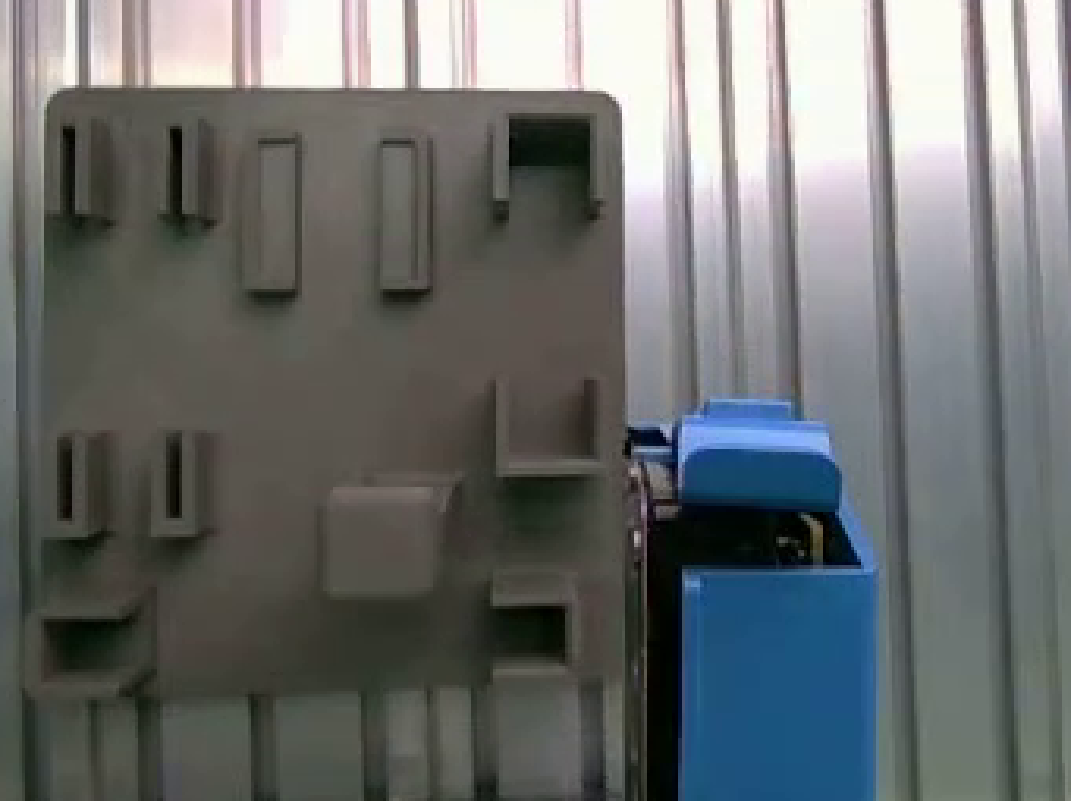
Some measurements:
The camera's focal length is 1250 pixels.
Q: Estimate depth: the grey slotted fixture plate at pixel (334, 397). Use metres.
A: The grey slotted fixture plate at pixel (334, 397) sits about 0.445 metres away.
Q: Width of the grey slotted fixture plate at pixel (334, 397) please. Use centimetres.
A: About 20.5 centimetres, judging by the image.
